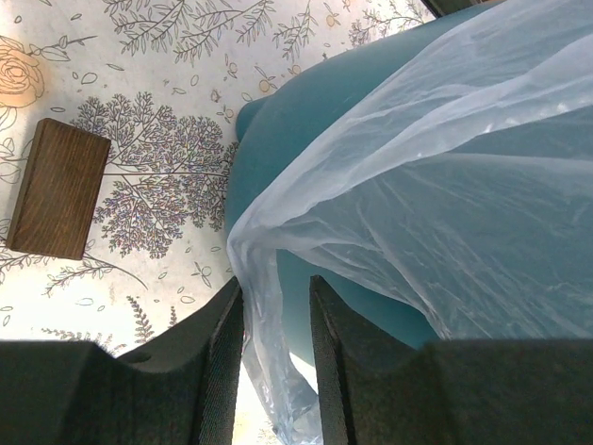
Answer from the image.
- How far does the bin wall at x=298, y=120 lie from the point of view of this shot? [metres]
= 0.196
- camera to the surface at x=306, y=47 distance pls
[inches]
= 11.7
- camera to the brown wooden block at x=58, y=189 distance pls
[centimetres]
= 17.7
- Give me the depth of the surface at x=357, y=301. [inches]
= 6.3
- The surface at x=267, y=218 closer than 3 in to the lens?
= No.
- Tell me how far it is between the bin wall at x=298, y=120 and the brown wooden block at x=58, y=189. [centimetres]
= 11.4
